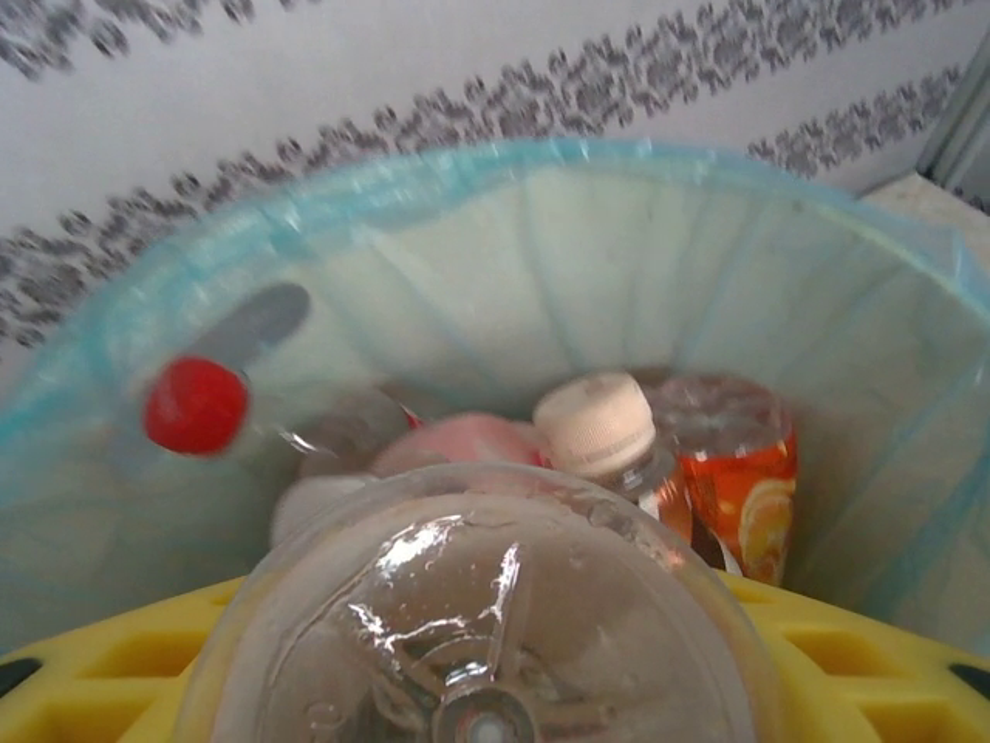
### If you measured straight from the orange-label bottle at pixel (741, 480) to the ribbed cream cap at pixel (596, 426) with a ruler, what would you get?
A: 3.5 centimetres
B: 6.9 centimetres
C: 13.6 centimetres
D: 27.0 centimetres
B

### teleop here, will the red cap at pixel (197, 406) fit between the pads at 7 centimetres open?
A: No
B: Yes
B

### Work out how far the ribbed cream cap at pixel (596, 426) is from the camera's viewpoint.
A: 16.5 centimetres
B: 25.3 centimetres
A

